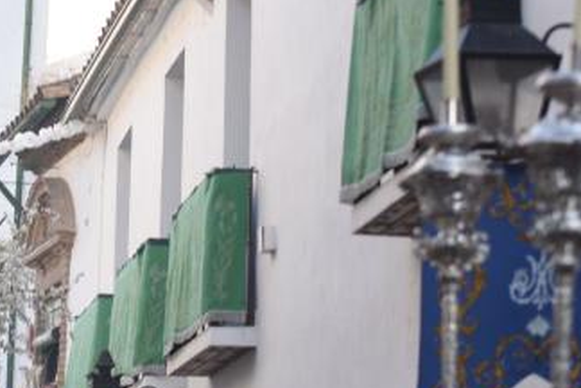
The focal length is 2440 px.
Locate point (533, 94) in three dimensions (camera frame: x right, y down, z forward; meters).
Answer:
(0.83, -0.34, 8.38)

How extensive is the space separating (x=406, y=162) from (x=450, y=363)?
14.2 feet

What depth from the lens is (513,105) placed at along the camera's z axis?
754 cm

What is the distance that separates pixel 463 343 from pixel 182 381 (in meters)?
9.10

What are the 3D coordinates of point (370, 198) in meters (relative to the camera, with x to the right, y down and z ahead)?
(0.33, 0.02, 10.16)

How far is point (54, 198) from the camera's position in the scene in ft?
74.0

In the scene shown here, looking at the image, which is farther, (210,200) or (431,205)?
(210,200)

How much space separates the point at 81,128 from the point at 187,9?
13.5ft

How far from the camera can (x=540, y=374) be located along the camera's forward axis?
825 cm

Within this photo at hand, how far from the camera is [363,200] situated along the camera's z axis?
33.9 ft

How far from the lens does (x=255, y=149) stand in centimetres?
1488

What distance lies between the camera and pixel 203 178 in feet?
50.9

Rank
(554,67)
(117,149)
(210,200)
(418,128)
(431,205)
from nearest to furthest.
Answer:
(431,205) → (554,67) → (418,128) → (210,200) → (117,149)

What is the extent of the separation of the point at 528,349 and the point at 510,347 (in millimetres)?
62

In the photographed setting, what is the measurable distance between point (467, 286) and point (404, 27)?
1.88 meters

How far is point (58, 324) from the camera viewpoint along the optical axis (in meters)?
22.2

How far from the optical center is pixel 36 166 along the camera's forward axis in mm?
23336

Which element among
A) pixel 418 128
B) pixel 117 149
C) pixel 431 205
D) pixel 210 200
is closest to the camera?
pixel 431 205

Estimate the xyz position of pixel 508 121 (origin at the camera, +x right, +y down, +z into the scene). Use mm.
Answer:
(661, -220, 7415)

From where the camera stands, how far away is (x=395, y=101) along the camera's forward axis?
391 inches

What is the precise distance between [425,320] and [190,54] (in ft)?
27.5

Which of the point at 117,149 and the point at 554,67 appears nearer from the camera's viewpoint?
the point at 554,67

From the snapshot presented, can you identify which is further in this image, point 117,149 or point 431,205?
point 117,149
